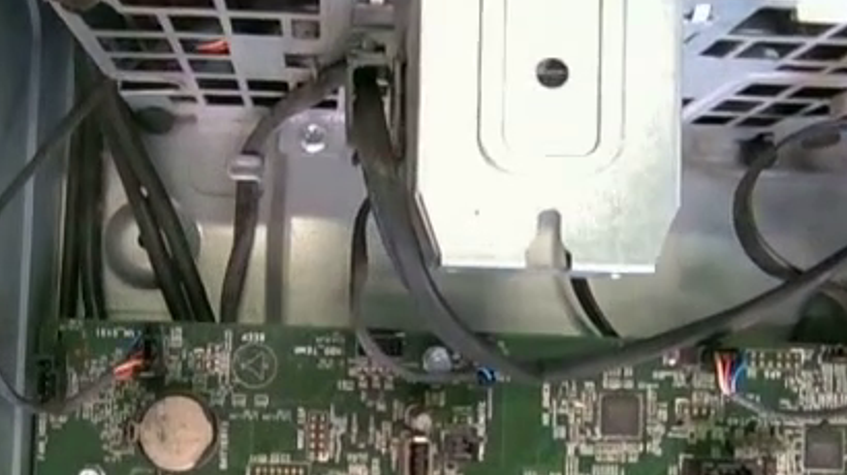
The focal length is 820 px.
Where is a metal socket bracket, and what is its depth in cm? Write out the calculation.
Location: (544, 58)
Edge pixels: (414, 46), (678, 50)
Size in the image = √((678 - 414)² + (50 - 46)²) = 264 px
Real size ≈ 4.8 cm
Depth = focal length × real size / size in the image = 820 × 4.8 / 264 = 14.9 cm
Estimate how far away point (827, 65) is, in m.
0.187
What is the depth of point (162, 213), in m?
0.236
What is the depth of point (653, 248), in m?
0.148
